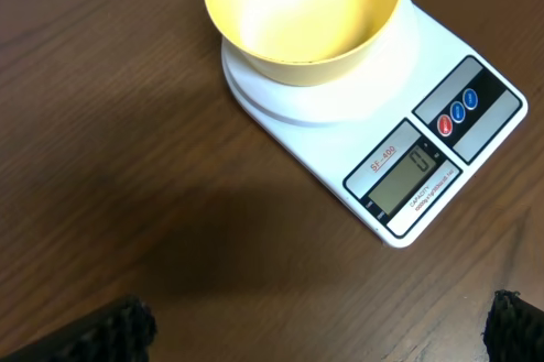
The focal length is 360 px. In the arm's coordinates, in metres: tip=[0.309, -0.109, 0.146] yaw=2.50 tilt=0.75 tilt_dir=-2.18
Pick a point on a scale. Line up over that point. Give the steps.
Scale: pixel (393, 130)
Where the gripper would land: (325, 306)
Error right in the image ≈ 0.048 m
Error up in the image ≈ 0.118 m
Image right, in the arm's axes = (cos(yaw), sin(yaw)) = (cos(2.50), sin(2.50)) = (-0.801, 0.598)
Image up, in the arm's axes = (-sin(yaw), cos(yaw)) = (-0.598, -0.801)
Move = error right × image right + error up × image up = 0.048 × (-0.801, 0.598) + 0.118 × (-0.598, -0.801) = (-0.109, -0.066) m
New position = tip + move = (0.309, -0.109) + (-0.109, -0.066) = (0.200, -0.175) m
Distance to move = √((-0.109)² + (-0.066)²) = 0.127 m
Lined up to begin with (within 0.02 m)? 0.127 ≥ 0.02, so no
